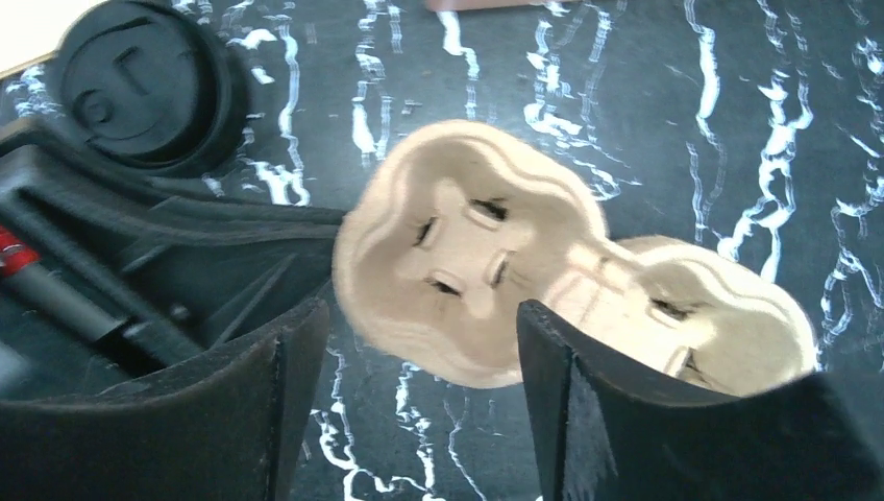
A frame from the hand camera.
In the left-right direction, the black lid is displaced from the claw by 0.136 meters to the left.
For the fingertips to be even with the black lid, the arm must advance 0.126 meters.
